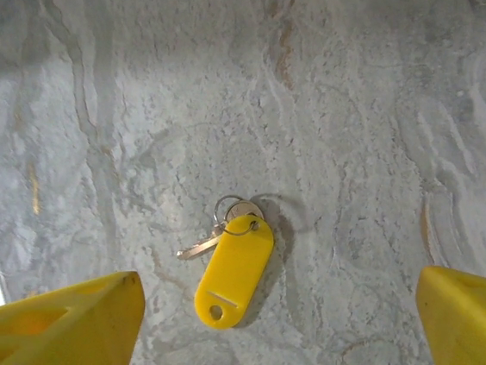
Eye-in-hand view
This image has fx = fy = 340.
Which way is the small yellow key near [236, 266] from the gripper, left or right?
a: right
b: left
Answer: b
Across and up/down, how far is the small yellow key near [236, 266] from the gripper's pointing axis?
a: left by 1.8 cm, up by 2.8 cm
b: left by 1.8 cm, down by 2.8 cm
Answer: b
